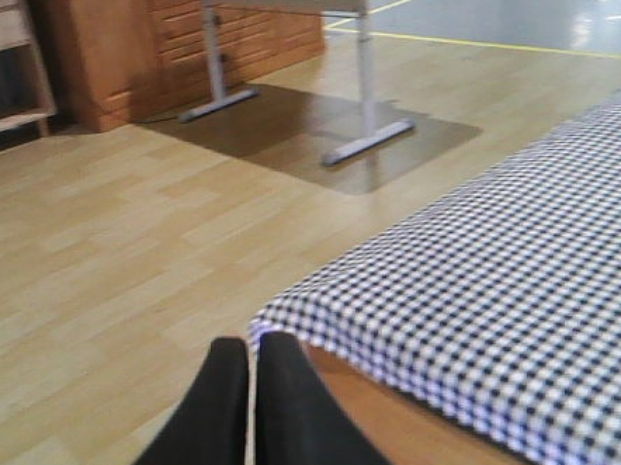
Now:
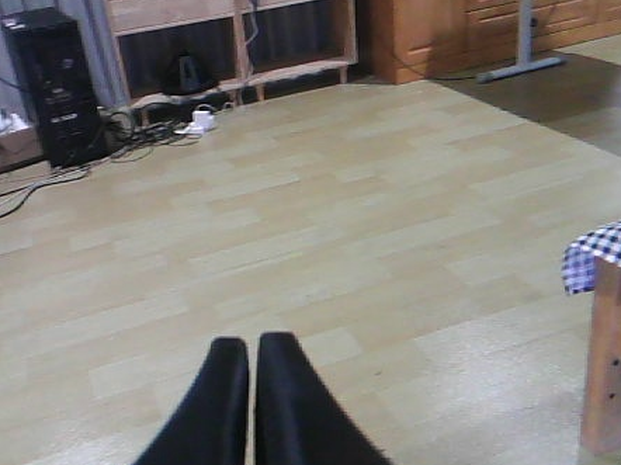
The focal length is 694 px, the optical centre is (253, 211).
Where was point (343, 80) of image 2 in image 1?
[44, 134]
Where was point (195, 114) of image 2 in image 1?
out of view
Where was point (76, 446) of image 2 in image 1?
out of view
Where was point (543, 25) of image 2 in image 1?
[232, 60]
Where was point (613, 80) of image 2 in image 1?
[299, 107]
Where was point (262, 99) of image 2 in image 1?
out of view
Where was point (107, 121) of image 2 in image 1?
out of view
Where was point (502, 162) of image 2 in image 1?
[204, 208]
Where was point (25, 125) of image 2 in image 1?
out of view
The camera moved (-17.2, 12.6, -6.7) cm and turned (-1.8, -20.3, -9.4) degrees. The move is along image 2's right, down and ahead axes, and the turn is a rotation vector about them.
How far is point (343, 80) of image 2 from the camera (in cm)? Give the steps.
Match in image 1: (44, 134)
Lens distortion: small
Corrected for the turn = (44, 134) rotated by (1.8, 20.3, 9.4) degrees = (311, 103)
Shift in x = 311 - 343 = -32 px
Pixels from centre = 311 - 253 = 58 px
Depth = (focal length × move right - pixels from centre × move ahead) / shift = (694 × (-17.2) - 58 × (-6.7)) / (-32) = (-11936.8 - (-388.6)) / (-32) = -11548.2 / (-32) = 360.9 cm
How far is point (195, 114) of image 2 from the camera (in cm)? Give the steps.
Match in image 1: out of view, so can't triangulate
Depth ≈ 317.4 cm
